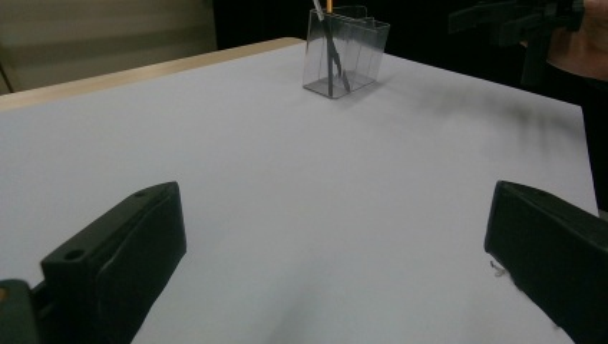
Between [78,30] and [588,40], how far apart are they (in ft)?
5.276

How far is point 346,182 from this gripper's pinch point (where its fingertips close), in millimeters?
162

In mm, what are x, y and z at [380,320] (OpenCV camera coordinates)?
(43, 83, 174)

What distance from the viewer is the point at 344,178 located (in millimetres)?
278

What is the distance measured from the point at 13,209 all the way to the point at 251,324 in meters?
0.180

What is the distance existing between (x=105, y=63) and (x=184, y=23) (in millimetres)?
460

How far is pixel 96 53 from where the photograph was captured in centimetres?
135.4

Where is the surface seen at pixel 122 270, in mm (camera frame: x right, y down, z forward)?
(-36, 19, 61)

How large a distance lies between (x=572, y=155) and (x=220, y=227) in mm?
412

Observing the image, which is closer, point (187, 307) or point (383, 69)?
point (187, 307)

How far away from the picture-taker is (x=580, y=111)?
1.623 feet

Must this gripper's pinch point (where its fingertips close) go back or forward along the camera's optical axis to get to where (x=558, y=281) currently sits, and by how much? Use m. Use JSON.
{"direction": "back", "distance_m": 0.045}

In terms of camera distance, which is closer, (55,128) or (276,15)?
(55,128)

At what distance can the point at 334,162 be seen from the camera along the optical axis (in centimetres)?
29.6

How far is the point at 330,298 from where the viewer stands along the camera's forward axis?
7.12 inches

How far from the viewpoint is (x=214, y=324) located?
161mm

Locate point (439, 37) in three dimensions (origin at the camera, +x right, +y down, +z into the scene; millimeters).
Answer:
(359, -358, 824)

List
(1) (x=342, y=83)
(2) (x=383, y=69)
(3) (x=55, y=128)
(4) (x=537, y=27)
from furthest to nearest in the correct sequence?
(2) (x=383, y=69) → (1) (x=342, y=83) → (4) (x=537, y=27) → (3) (x=55, y=128)

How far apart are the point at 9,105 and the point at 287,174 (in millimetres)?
336

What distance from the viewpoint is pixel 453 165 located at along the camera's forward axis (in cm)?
31.9

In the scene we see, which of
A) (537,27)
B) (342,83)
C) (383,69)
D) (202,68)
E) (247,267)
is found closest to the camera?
(247,267)

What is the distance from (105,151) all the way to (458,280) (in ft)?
0.971

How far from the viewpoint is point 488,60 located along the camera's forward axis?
75.9 centimetres

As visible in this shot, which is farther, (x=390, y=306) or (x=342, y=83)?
(x=342, y=83)

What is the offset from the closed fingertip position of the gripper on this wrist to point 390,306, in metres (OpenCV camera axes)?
(0.041, 0.071, 0.068)

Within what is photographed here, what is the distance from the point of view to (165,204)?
77 millimetres

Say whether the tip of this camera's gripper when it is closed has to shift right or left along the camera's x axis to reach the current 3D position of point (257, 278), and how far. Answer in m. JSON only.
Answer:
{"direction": "left", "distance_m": 0.038}
